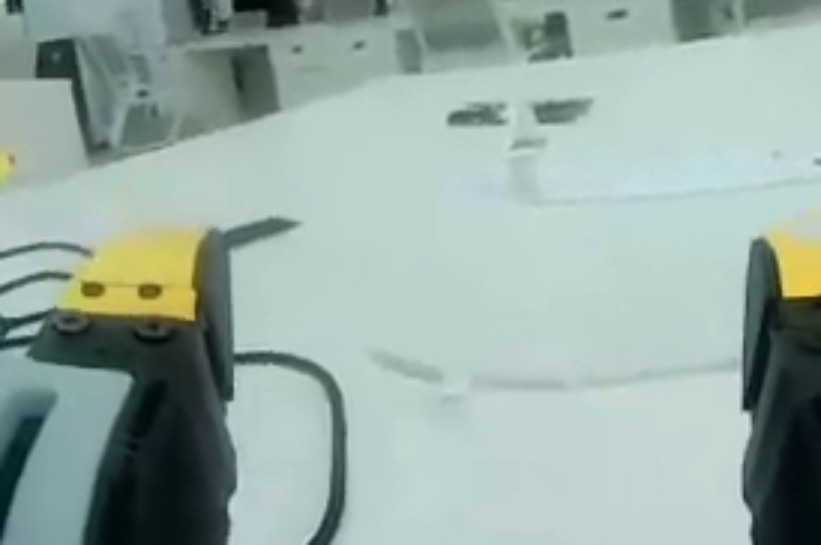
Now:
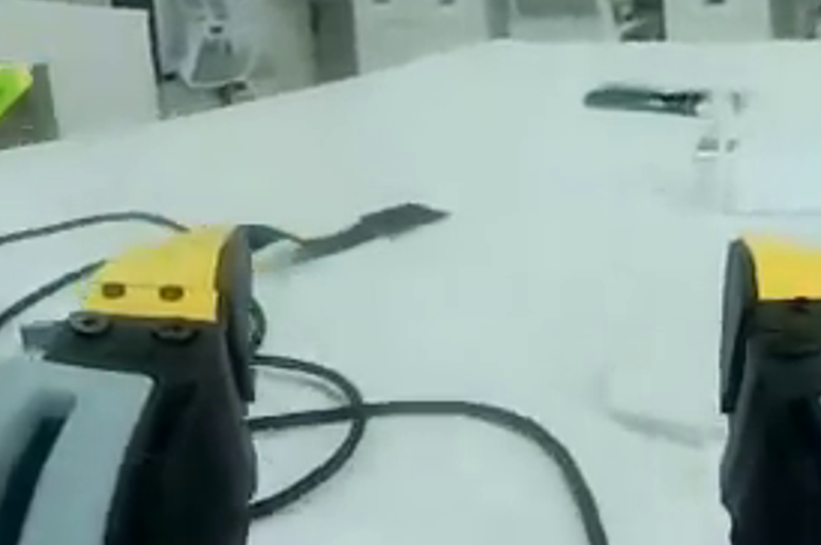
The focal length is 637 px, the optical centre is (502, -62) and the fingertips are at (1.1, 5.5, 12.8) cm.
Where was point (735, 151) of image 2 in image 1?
[542, 148]
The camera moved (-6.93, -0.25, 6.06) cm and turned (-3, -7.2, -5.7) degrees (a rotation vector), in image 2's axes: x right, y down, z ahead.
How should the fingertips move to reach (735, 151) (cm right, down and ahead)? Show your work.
Match in image 1: (542, 148)
Lens distortion: too large to triangulate
Depth ≈ 32.8 cm
Right of the camera ≈ 13.1 cm
Down from the camera ≈ 12.0 cm
From the fingertips = (right, down, depth) − fingertips = (13.1, 12.0, 32.8) − (1.1, 5.5, 12.8) = (12.0, 6.5, 20.0) cm
Would closing now pinch that exact spot? no
